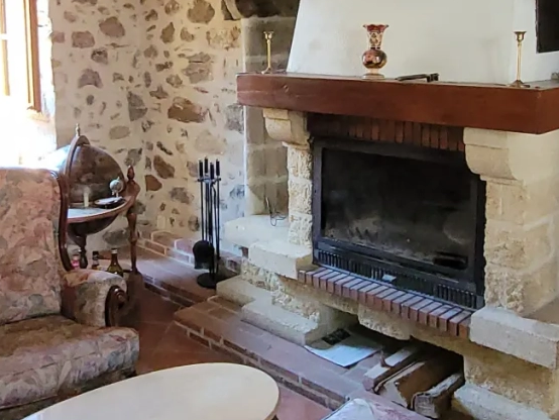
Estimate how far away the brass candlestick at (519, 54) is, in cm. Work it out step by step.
Opposite edges: (519, 30), (518, 86)
True size ≈ 19.1 cm
Size in the image = √((519 - 518)² + (86 - 30)²) = 56 px
Focal length ≈ 720 px
Distance = focal length · true size / size in the image = 720 · 19.1 / 56 = 245.6 cm
